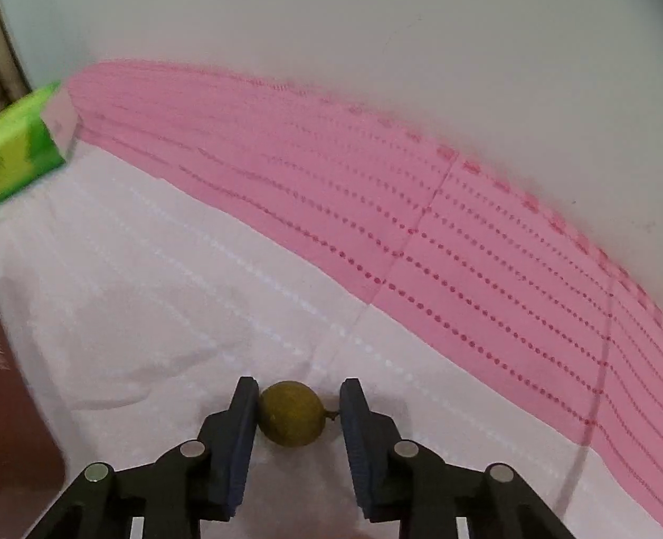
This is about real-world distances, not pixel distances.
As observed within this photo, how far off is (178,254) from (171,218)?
0.091ft

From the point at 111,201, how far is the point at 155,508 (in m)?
0.194

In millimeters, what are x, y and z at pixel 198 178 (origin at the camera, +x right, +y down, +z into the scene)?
(-82, -59, 188)

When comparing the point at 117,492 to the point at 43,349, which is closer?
the point at 117,492

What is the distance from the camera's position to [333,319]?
0.144 meters

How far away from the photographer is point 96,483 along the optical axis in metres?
0.050

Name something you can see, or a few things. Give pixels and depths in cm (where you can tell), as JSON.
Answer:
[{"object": "small green-brown fruit", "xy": [291, 414], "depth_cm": 10.2}, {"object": "tray", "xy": [11, 400]}, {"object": "pink cloth strip", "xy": [407, 200], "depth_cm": 18.8}]

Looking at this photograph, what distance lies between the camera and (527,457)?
0.114 m

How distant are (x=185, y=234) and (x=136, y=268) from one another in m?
0.032

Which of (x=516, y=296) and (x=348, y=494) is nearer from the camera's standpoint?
(x=348, y=494)

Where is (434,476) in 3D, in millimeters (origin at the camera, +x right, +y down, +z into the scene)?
(26, 49, 64)

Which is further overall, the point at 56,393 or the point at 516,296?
the point at 516,296

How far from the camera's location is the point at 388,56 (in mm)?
199

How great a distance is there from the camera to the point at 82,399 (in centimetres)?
11.1

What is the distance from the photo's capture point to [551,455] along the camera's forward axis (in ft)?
0.373

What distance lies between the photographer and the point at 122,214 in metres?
0.170

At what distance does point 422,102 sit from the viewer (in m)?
0.213

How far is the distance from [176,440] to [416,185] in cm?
18.9
